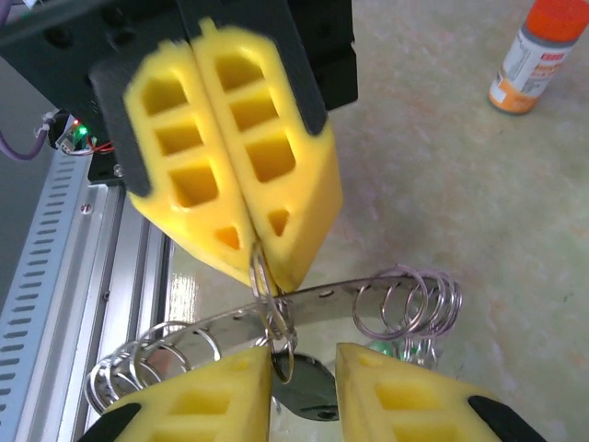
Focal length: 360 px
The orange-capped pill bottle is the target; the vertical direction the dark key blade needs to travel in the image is up.
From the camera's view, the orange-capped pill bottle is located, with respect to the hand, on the right.
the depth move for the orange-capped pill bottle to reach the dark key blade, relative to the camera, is closer
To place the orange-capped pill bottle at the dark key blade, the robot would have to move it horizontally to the left in the image.
